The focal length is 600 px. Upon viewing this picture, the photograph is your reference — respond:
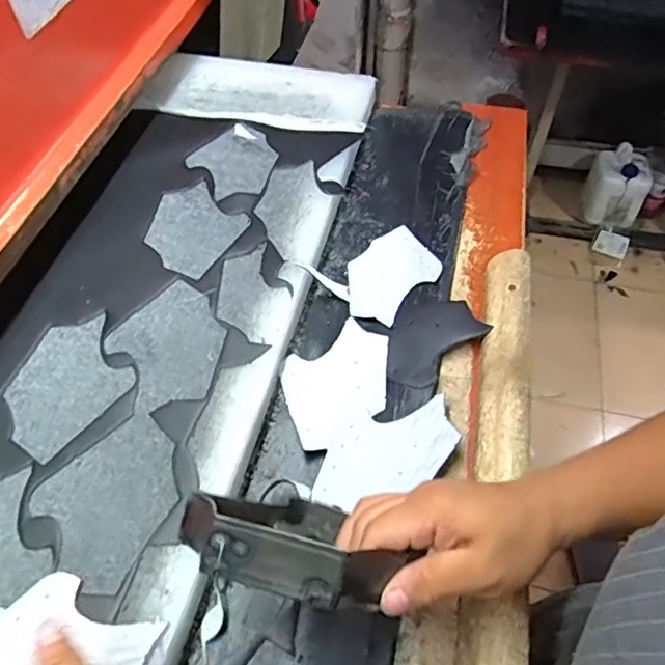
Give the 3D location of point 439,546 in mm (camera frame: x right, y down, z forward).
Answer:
(61, 120, 339)

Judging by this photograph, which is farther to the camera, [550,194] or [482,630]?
[550,194]

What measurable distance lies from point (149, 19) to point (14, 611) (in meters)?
0.710

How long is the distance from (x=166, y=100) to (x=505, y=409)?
1.957ft

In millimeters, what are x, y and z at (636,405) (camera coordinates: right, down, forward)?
(850, 200, 1641)

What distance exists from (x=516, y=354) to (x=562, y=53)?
1.292 m

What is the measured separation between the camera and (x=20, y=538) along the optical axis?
451mm

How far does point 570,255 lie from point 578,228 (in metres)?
0.119

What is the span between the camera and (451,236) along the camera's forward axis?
25.64 inches

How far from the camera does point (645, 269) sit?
192.1 centimetres

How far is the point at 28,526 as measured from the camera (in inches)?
17.92

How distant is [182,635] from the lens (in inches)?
16.35

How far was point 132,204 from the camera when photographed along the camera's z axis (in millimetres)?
671

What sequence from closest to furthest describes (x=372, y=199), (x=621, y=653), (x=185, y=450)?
(x=621, y=653) → (x=185, y=450) → (x=372, y=199)

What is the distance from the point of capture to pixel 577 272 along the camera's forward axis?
76.60 inches

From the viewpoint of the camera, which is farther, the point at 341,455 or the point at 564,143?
the point at 564,143

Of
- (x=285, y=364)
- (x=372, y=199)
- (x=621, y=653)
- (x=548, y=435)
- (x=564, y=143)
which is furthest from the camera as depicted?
(x=564, y=143)

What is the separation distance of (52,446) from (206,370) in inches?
5.30

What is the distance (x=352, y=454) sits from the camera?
1.665 ft

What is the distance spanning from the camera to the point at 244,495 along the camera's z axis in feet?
1.659

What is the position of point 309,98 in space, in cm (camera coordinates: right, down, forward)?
(-2.9, -30.8, 77.4)

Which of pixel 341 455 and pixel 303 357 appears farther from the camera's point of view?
pixel 303 357

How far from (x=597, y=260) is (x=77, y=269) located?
179.8cm
